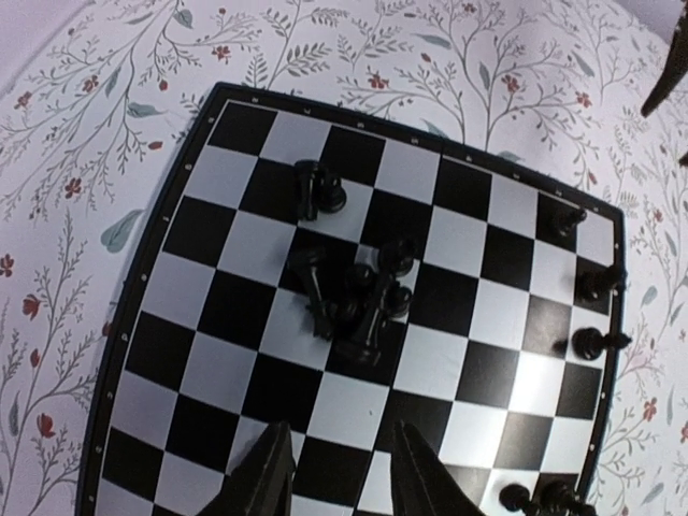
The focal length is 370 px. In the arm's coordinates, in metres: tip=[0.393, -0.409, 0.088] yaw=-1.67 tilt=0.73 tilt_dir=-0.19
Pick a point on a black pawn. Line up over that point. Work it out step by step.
Black pawn: pixel (514, 497)
Where the gripper would land: (330, 406)
Gap right in the image ≈ 0.093 m
Gap up in the image ≈ -0.056 m
Image right, in the arm's axes = (cos(yaw), sin(yaw)) = (cos(-1.67), sin(-1.67)) = (-0.099, -0.995)
Image up, in the arm's axes = (-sin(yaw), cos(yaw)) = (0.995, -0.099)
Move = gap right × image right + gap up × image up = 0.093 × (-0.099, -0.995) + (-0.056) × (0.995, -0.099) = (-0.065, -0.087) m
Goal = tip + move = (0.393, -0.409) + (-0.065, -0.087) = (0.328, -0.496) m
Distance to move = √((-0.065)² + (-0.087)²) = 0.109 m
Already lined up (within 0.02 m)? 0.109 ≥ 0.02, so no
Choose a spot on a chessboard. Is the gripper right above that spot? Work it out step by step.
Chessboard: pixel (213, 357)
Where the gripper would land: (330, 406)
Gap right in the image ≈ -0.055 m
Gap up in the image ≈ 0.021 m
Image right, in the arm's axes = (cos(yaw), sin(yaw)) = (cos(-1.67), sin(-1.67)) = (-0.099, -0.995)
Image up, in the arm's axes = (-sin(yaw), cos(yaw)) = (0.995, -0.099)
Move = gap right × image right + gap up × image up = -0.055 × (-0.099, -0.995) + 0.021 × (0.995, -0.099) = (0.026, 0.053) m
Goal = tip + move = (0.393, -0.409) + (0.026, 0.053) = (0.419, -0.356) m
Distance to move = √(0.026² + 0.053²) = 0.059 m
Lined up (within 0.02 m)? 0.059 ≥ 0.02, so no
